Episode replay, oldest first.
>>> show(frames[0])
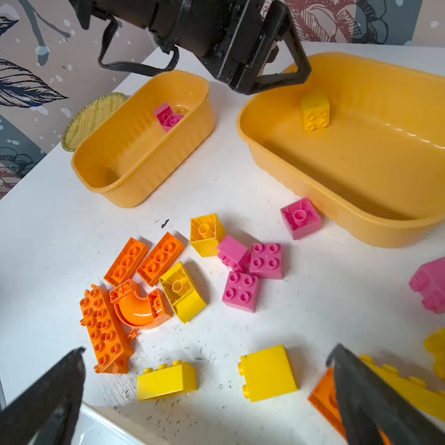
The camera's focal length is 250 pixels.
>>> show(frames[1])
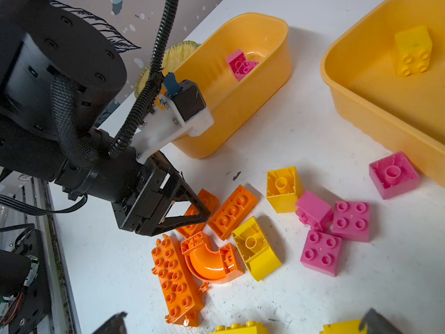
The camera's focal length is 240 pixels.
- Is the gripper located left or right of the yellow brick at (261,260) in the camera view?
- left
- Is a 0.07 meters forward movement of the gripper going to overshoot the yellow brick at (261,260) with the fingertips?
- no
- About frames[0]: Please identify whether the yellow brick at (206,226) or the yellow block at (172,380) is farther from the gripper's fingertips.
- the yellow brick
